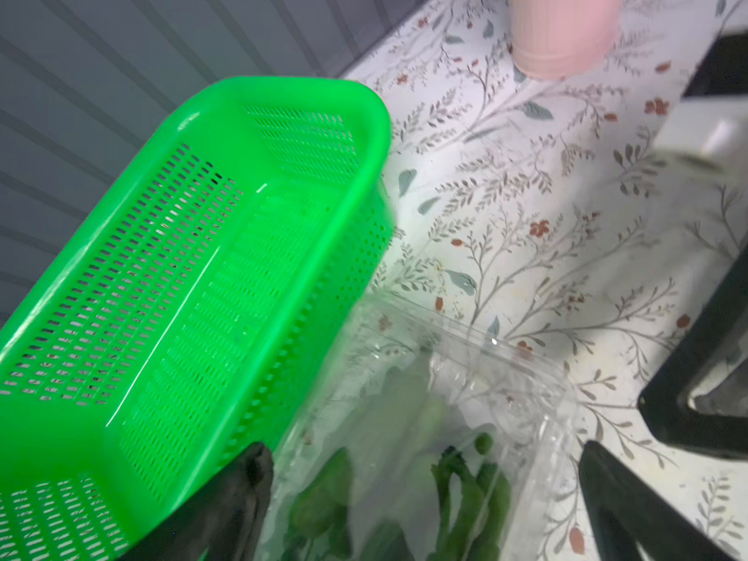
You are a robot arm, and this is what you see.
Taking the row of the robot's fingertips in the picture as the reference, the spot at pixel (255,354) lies above it.
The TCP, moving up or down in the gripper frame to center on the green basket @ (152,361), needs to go 130 mm down.
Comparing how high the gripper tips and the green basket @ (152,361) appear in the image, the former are lower.
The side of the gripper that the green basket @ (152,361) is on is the left.
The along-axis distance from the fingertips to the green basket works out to 190 mm.
